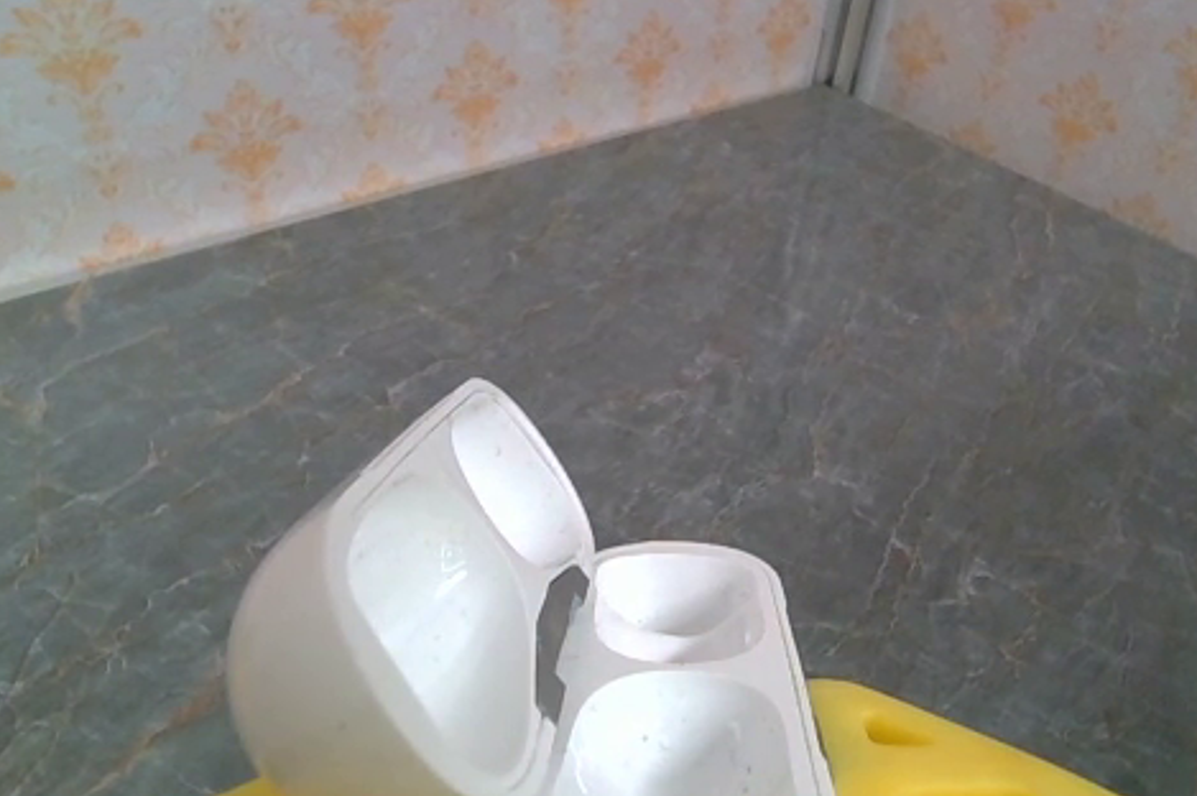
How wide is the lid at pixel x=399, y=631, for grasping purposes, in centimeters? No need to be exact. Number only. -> 2
